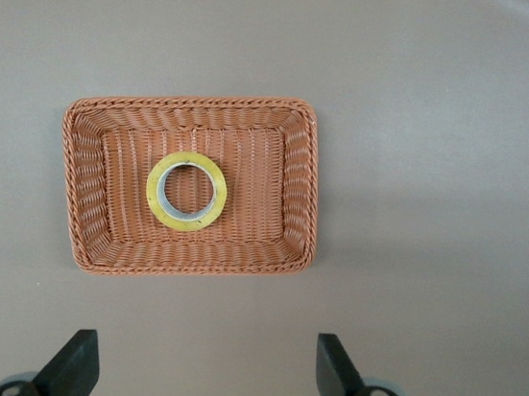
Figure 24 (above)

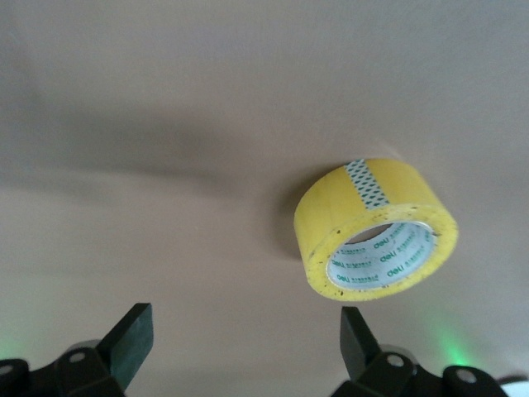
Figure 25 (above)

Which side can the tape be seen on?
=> right
